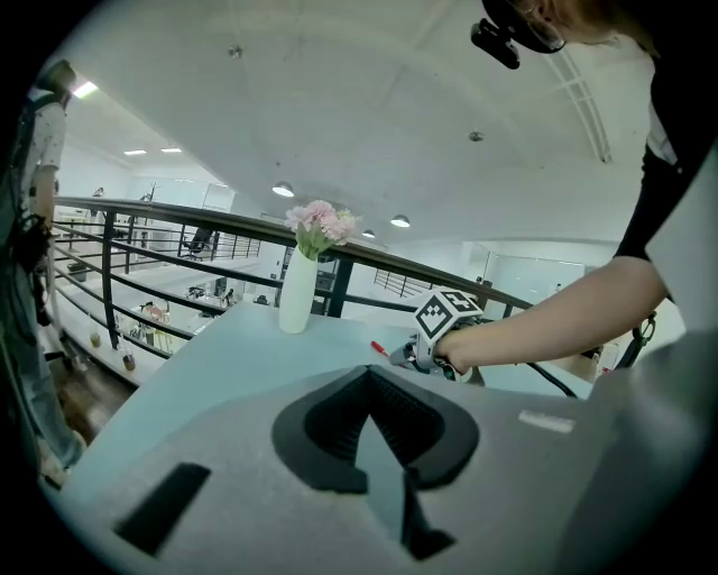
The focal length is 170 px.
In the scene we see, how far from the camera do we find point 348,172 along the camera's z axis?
446.4 centimetres

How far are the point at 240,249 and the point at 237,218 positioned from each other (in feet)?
22.910

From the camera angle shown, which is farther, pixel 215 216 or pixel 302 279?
pixel 215 216

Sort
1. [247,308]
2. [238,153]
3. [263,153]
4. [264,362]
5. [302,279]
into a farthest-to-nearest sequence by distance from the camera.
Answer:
1. [263,153]
2. [238,153]
3. [247,308]
4. [302,279]
5. [264,362]

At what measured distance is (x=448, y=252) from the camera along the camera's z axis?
4868mm

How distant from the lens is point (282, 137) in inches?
119.71

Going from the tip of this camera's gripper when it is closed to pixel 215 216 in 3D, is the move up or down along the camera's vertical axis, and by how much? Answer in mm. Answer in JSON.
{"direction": "up", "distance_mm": 333}

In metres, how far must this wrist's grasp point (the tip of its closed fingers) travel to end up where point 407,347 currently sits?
0.223

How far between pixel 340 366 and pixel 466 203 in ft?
16.032

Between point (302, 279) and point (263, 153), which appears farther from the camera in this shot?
point (263, 153)

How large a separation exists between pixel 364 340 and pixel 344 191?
6385 millimetres

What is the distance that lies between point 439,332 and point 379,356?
0.197 m

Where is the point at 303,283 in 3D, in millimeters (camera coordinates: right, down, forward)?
(-132, -6, 359)

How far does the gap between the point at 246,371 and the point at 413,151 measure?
4.429 meters

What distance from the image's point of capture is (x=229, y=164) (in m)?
3.005

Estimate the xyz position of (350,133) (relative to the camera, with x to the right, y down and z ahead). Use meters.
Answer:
(-0.290, -3.258, 2.895)

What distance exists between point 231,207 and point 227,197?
488 millimetres

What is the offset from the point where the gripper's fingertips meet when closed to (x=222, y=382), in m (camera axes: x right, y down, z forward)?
(-0.206, 0.082, 0.069)

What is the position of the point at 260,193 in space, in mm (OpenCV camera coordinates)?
(-3824, -3424, 5287)

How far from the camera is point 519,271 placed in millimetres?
3945

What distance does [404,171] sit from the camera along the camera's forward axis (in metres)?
3.889

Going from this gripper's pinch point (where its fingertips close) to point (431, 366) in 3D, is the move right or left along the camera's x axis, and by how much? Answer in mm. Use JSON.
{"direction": "right", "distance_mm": 99}

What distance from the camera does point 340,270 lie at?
0.743 meters

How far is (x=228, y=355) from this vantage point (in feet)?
0.764

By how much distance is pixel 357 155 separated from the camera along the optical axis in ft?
11.942

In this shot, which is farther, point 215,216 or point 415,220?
point 415,220

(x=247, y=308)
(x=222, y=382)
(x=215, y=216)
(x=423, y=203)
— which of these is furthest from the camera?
(x=423, y=203)
